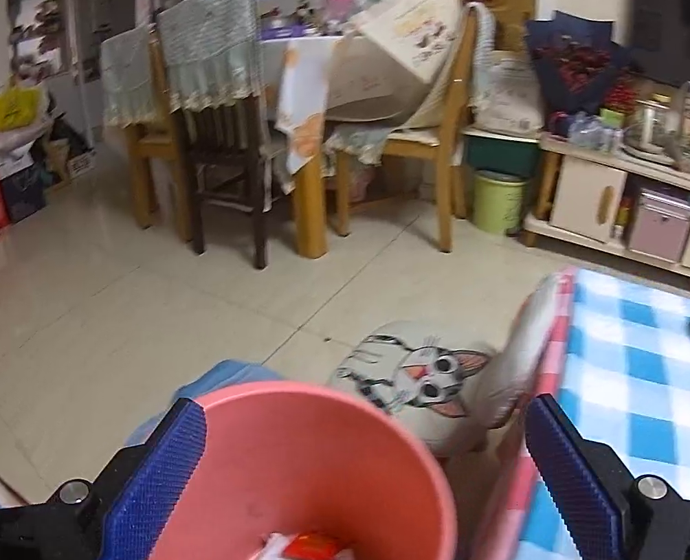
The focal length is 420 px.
depth reading for the surface at (425, 144) (m)	1.37
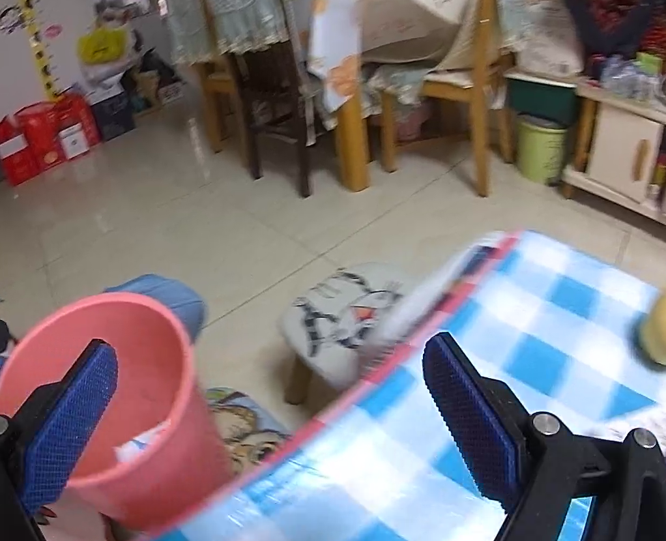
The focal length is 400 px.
depth reading for the surface at (289, 53) (m)	1.15
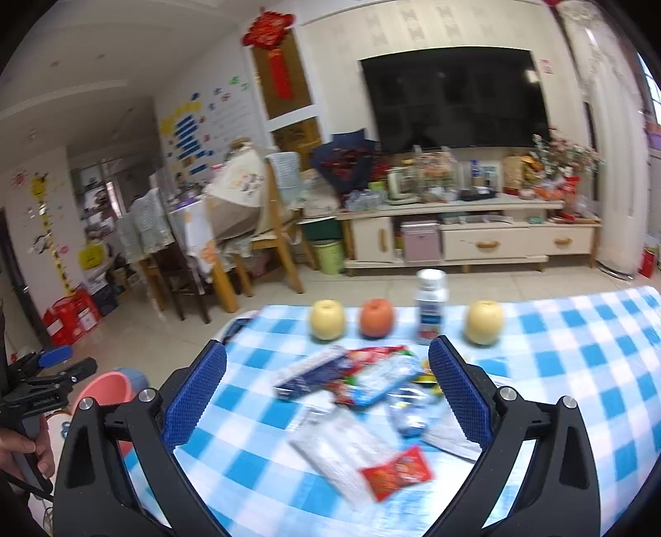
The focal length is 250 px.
depth reading for the surface at (200, 304) (m)	1.54
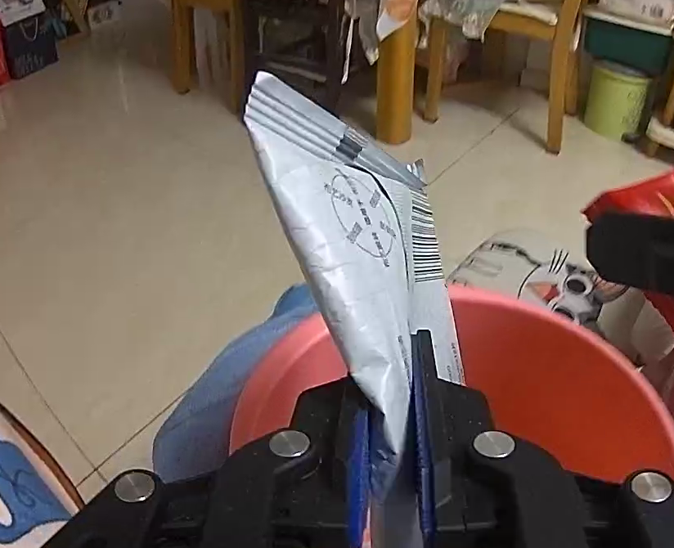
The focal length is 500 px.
depth reading for the surface at (211, 73) (m)	1.91
